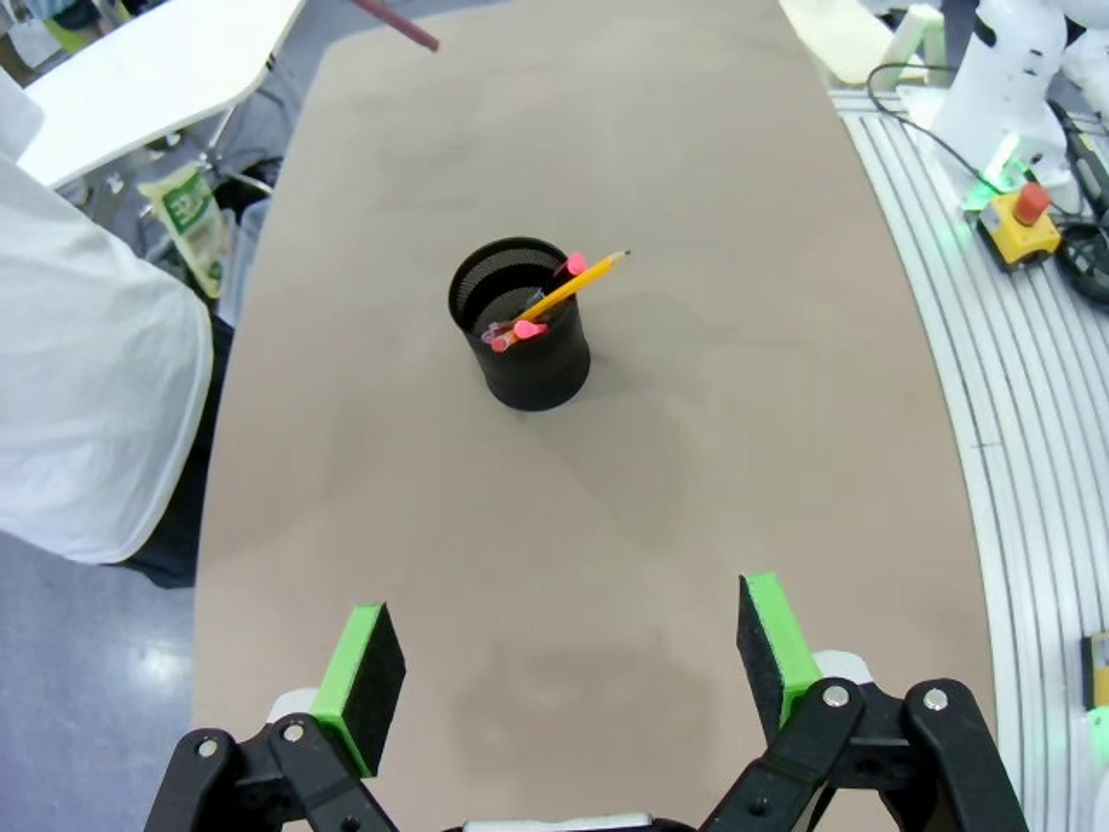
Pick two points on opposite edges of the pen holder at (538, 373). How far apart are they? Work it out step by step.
Real span ~ 12.4 cm
Opposite edges: (497, 241), (538, 409)
Apparent span = sqrt((538 - 497)**2 + (409 - 241)**2) = 173 px
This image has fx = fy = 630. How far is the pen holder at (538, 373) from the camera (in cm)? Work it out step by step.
Depth = focal length * real span / apparent span = 630 * 12.4 / 173 = 45.2 cm
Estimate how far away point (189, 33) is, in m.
0.845
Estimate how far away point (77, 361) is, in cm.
47.0
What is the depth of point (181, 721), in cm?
130.8
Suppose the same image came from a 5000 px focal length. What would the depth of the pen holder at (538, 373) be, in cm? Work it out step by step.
Depth = focal length * real span / apparent span = 5000 * 12.4 / 173 = 358.4 cm
